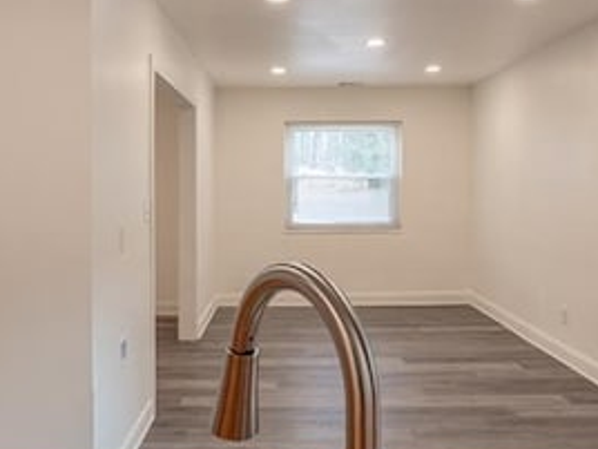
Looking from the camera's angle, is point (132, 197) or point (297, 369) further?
point (297, 369)

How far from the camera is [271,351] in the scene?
5.63 m

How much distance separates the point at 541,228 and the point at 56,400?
14.1 feet

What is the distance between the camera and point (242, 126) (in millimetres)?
7793

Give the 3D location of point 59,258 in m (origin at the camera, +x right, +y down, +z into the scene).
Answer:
(-1.00, 0.14, 2.93)

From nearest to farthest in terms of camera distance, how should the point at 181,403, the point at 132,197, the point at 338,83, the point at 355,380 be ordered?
the point at 355,380, the point at 132,197, the point at 181,403, the point at 338,83

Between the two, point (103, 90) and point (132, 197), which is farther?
point (132, 197)

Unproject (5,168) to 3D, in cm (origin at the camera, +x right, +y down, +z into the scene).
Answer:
(-123, -24, 292)

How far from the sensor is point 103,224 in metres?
3.10

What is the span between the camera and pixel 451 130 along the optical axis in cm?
800

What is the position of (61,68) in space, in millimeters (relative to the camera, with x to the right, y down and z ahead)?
(-988, -650, 2888)

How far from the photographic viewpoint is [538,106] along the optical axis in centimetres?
591

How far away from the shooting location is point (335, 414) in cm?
418

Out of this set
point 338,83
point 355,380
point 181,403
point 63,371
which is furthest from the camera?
point 338,83

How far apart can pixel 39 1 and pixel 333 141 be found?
5.33 meters

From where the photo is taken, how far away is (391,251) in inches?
314

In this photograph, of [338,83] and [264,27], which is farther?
[338,83]

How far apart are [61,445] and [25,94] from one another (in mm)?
1463

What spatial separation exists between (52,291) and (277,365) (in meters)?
2.57

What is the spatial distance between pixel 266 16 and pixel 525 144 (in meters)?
2.84

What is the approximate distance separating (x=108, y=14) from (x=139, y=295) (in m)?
1.49

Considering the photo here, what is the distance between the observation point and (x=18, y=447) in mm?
2980

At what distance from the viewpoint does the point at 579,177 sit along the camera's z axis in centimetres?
515
